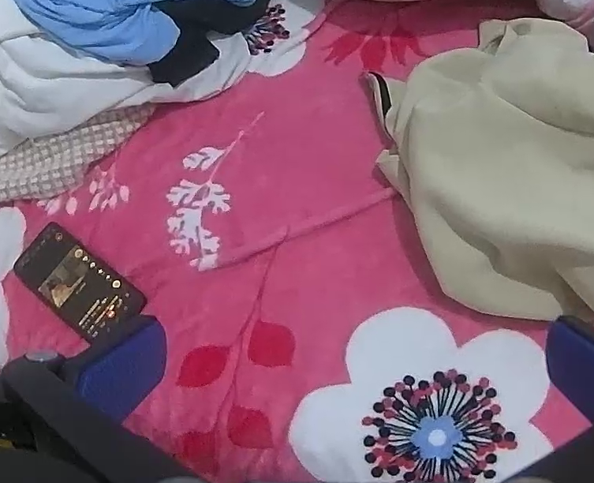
For the log: distance between the phone at (79, 280) and the bed at (319, 197)?
[1] 17.4 centimeters
[2] 27.8 centimeters
[2] 27.8 centimeters
From this vantage point, how far off is the bed at (319, 197)?
[1] 32.9 centimeters
[2] 46.2 centimeters
[3] 23.5 centimeters
[4] 64.8 centimeters
[4] 64.8 centimeters
Estimate the distance that separates the point at (345, 97) and the point at (496, 40).
[1] 11.2 centimeters
[2] 20.5 centimeters
[3] 37.6 centimeters
[2] 20.5 centimeters
Does the point at (496, 40) appear deeper in the image than the point at (270, 417)?
[1] No
[2] Yes
[2] Yes
Which is farther away in this picture, the phone at (79, 280) or the point at (345, 97)?
[1] the phone at (79, 280)
[2] the point at (345, 97)
[2] the point at (345, 97)
Would you say the point at (218, 368) lies more than 100 centimeters from where the camera is?
[1] No
[2] Yes
[1] No
